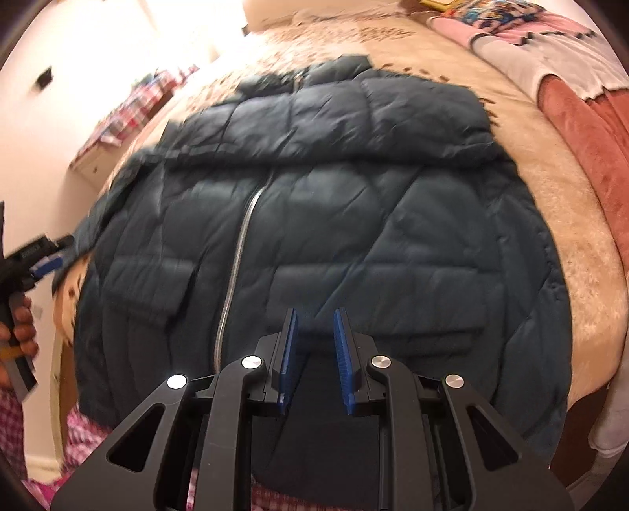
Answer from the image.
How far into the scene is the dark blue quilted jacket at (333, 216), counting from the camera (inches)? Round it. -> Approximately 7 inches.
What's the distance from my viewpoint to the spot at pixel (139, 225) (inches)? Round it. -> Approximately 9 inches.
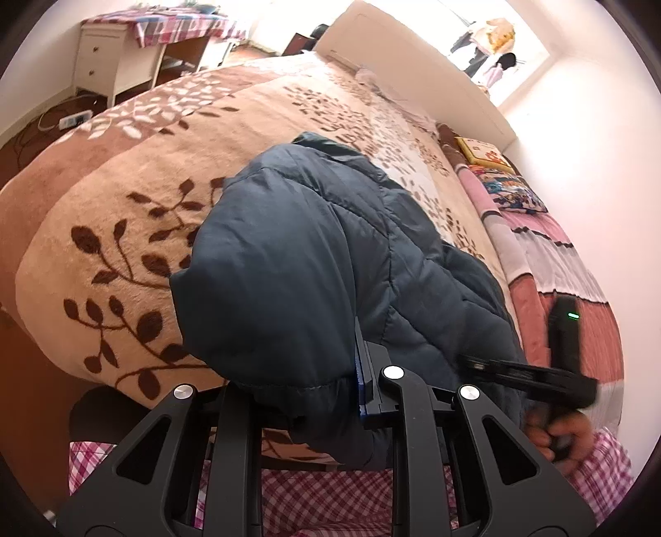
How far into the scene is the beige leaf-print blanket at (124, 198), counting from the camera (inches)? Round it. -> Approximately 7 inches.
What's the distance from my viewpoint to the white headboard at (412, 70) (inches)? Round it. -> Approximately 54 inches.
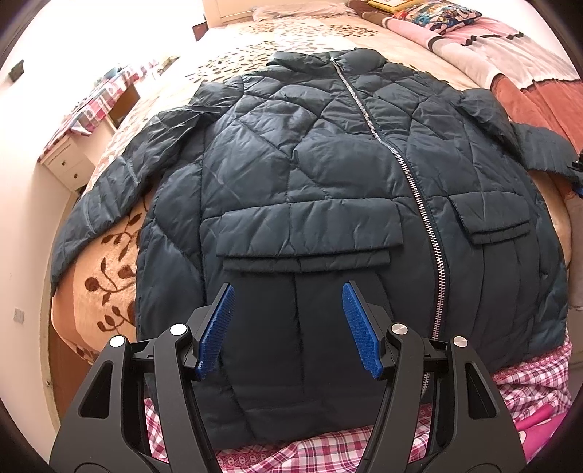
How far into the scene is the bed at (109, 255), counting from the camera (inches)? Round it. -> Approximately 9 inches.
What's the distance from my viewpoint to the dark quilted jacket at (328, 189) (inches)? Round it. -> Approximately 7 inches.
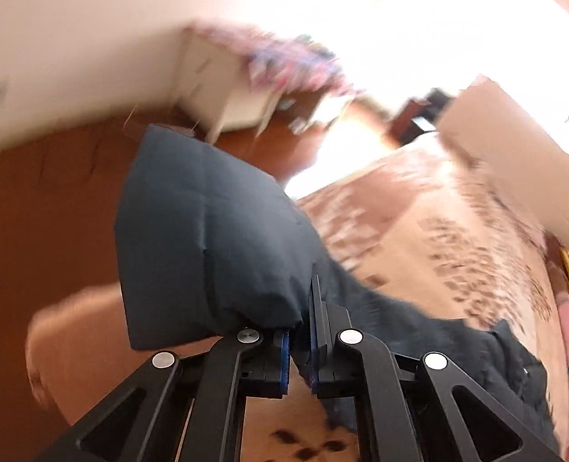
How far into the scene is the white dresser at (213, 78), counting from the camera (inches)? Round it. -> Approximately 43 inches.
What's the distance from my viewpoint to the spot at pixel (478, 49) (inches)? Round it. -> Approximately 69 inches.
